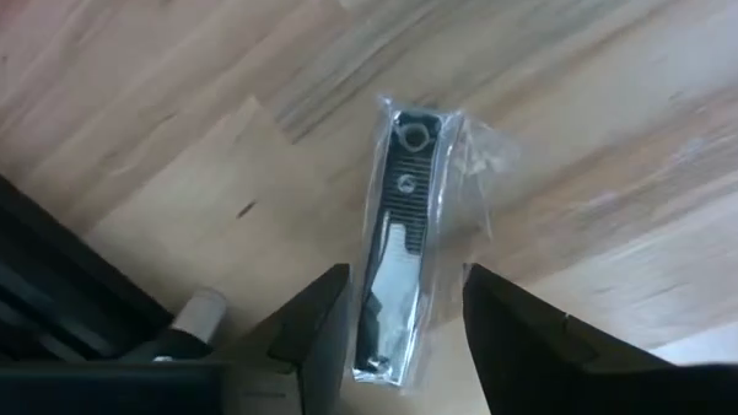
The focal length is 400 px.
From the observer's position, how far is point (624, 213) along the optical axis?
10.2 cm

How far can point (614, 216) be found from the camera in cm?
10.2

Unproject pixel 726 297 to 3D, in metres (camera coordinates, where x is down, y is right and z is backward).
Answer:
(0.026, 0.103, -0.111)

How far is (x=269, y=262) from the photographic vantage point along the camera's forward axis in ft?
0.391

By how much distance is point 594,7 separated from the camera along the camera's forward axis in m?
0.080

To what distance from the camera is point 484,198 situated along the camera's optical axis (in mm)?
103

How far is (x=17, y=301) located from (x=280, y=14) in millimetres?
110

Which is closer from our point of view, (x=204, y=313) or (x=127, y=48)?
(x=127, y=48)

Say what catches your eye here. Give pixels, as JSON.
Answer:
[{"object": "clear sachet", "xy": [400, 238]}]

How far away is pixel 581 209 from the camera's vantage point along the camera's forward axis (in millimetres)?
102

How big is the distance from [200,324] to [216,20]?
8.7 centimetres

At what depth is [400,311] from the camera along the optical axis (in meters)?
0.111

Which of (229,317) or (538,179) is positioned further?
(229,317)

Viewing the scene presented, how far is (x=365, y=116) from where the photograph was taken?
0.096 metres

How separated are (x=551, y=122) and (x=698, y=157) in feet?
0.121

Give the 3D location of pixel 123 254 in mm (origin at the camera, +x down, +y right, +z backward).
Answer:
(15, -76, -123)

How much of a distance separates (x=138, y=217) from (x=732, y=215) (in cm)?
16.1

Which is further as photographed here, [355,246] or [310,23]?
[355,246]
